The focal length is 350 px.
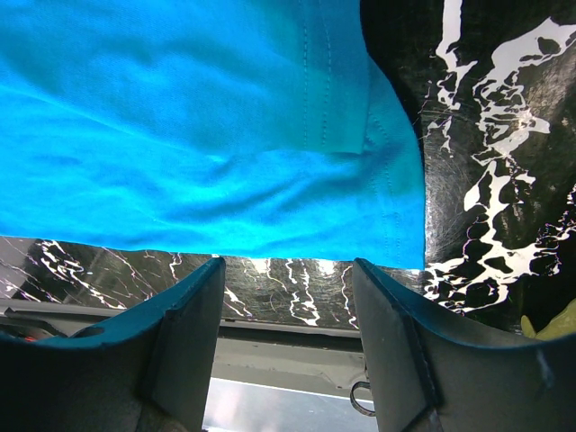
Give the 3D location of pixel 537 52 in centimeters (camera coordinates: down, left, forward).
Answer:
(-5.6, -8.2, 11.7)

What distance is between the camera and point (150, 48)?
0.423ft

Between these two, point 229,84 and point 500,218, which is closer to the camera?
point 229,84

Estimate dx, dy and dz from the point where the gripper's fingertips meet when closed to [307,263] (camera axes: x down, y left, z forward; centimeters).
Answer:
(0.9, -1.2, 8.5)

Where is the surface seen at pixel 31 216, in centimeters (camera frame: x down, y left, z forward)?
(-0.3, 19.7, 26.3)

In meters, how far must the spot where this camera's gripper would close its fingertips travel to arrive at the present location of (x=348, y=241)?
0.065

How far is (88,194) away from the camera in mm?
225

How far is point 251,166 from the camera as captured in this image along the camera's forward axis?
0.177 m

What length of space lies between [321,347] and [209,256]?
147 millimetres

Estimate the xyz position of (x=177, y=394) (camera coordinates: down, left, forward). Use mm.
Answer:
(44, 29, 88)

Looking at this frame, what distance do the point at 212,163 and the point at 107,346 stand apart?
132 mm

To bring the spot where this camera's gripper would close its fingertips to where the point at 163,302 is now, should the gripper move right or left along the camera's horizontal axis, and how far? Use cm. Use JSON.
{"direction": "left", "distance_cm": 3.3}

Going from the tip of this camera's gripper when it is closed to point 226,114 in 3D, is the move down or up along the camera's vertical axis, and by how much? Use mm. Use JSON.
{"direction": "up", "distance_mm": 58}

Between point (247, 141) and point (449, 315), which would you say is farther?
point (247, 141)

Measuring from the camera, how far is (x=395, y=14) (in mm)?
118

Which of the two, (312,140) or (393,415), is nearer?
(393,415)

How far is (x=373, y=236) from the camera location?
195mm

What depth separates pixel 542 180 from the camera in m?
0.151

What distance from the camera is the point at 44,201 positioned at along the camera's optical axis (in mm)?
243

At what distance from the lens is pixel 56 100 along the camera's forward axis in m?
0.138

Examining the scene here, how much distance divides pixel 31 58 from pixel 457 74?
0.163 meters

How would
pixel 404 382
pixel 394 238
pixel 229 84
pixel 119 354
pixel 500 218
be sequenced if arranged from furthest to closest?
pixel 394 238, pixel 500 218, pixel 229 84, pixel 404 382, pixel 119 354

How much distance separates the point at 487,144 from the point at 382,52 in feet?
0.192

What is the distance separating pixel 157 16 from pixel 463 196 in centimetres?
15.0

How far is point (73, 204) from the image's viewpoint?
239 millimetres

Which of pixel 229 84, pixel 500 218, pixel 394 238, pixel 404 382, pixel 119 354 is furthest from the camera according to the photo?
pixel 394 238

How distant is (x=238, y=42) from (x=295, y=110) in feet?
0.092
